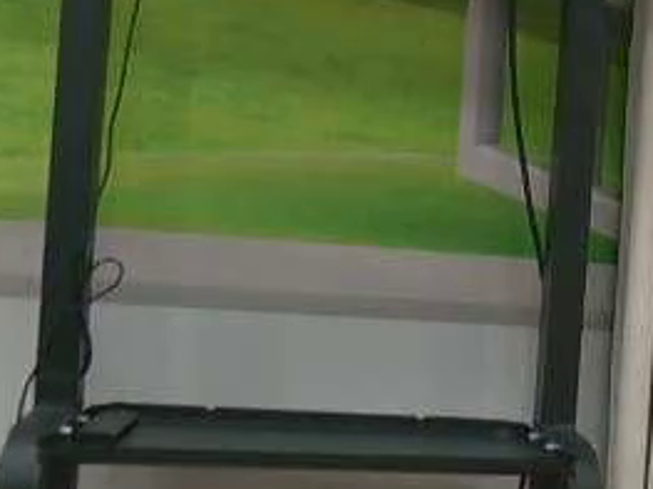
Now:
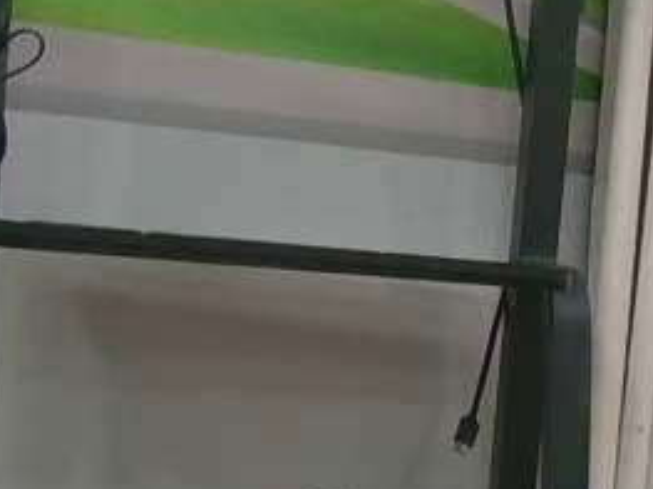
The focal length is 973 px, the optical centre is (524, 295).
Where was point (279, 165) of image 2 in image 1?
[328, 337]
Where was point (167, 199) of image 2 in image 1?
[230, 373]
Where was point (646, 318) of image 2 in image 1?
out of view
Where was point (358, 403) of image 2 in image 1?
out of view
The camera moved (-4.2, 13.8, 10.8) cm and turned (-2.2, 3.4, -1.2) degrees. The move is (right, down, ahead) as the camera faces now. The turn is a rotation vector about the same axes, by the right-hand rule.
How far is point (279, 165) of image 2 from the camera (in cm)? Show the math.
Same point in image 1: (328, 337)
Lens distortion: small
Corrected for the turn = (328, 337) rotated by (2.2, -3.4, 1.2) degrees = (267, 295)
Shift in y = 295 - 165 = 130 px
Pixels from centre = 295 - 295 = 0 px
Depth = (focal length * move down - pixels from centre * move ahead) / shift = (973 * 13.8 - 0 * 10.8) / 130 = (13427.4 - 0) / 130 = 13427.4 / 130 = 103.3 cm
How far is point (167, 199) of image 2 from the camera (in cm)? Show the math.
Same point in image 1: (230, 373)
Lens distortion: small
Corrected for the turn = (230, 373) rotated by (2.2, -3.4, 1.2) degrees = (165, 330)
Shift in y = 330 - 199 = 131 px
Pixels from centre = 330 - 295 = 35 px
Depth = (focal length * move down - pixels from centre * move ahead) / shift = (973 * 13.8 - 35 * 10.8) / 131 = (13427.4 - 378) / 131 = 13049.4 / 131 = 99.6 cm
